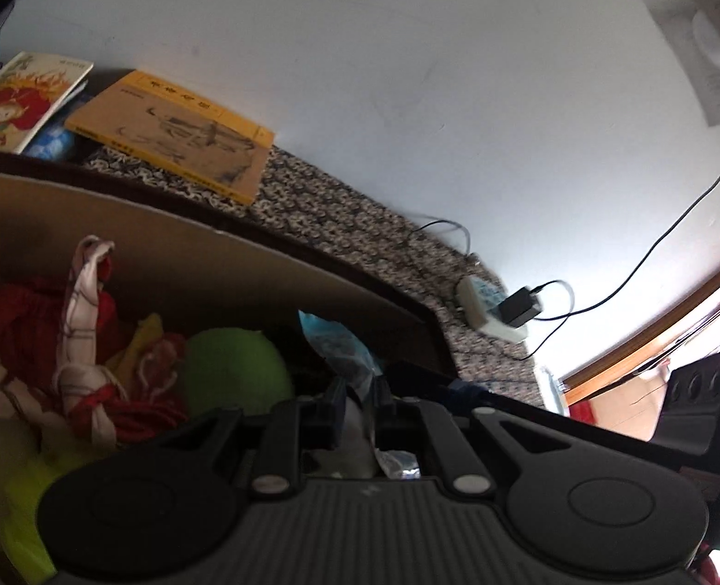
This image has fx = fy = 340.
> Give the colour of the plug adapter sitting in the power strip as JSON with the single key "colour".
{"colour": "black"}
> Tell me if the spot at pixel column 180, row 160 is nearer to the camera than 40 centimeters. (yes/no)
Yes.
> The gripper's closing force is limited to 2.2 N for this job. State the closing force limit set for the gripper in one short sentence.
The gripper's closing force limit is 2.2 N.
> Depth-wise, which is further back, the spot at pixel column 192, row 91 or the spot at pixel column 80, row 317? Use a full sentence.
Seen from the camera, of the spot at pixel column 192, row 91 and the spot at pixel column 80, row 317 the further one is the spot at pixel column 192, row 91.
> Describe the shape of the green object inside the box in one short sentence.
The green object looks rounded.
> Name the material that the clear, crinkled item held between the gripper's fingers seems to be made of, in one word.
Plastic
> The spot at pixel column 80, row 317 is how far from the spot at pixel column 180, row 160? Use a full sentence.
The Euclidean distance from the spot at pixel column 180, row 160 to the spot at pixel column 80, row 317 measures 27.3 centimeters.
